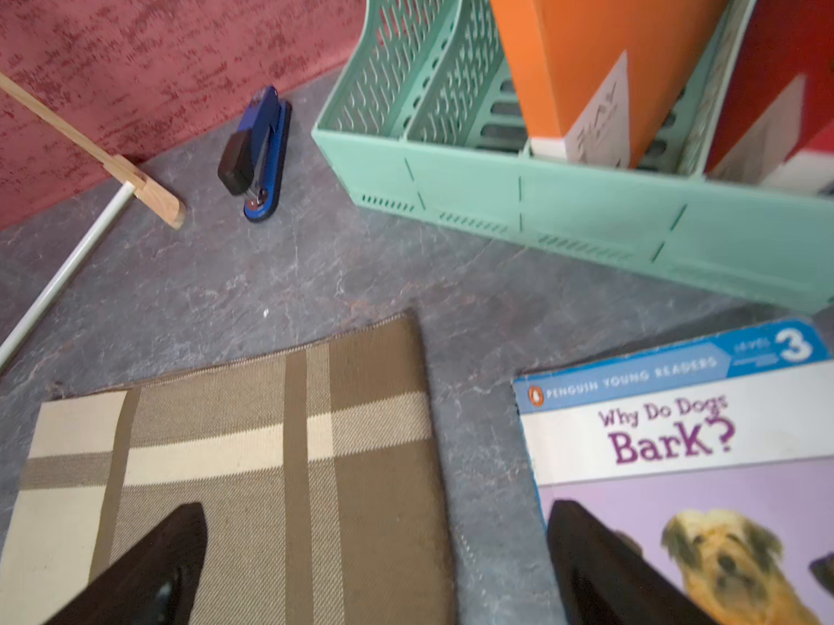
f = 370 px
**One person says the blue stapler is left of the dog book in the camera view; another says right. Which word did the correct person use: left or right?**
left

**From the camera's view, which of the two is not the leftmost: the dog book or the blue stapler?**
the dog book

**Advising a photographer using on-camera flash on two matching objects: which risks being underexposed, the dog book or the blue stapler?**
the blue stapler

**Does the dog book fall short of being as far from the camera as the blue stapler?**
yes

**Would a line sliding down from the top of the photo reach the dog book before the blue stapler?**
no

